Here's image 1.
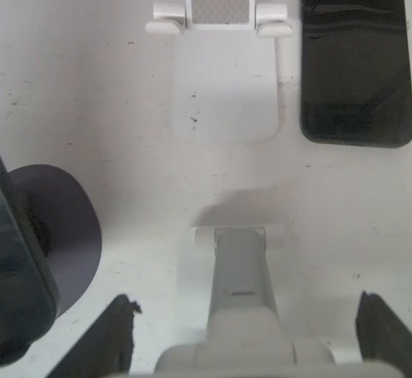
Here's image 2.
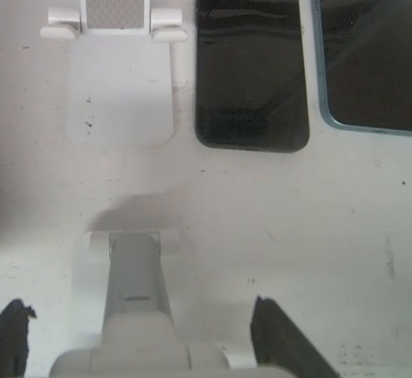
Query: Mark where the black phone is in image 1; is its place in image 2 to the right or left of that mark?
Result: Left
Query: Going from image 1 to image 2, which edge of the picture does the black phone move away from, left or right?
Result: Right
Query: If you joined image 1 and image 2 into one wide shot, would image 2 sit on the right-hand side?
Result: Yes
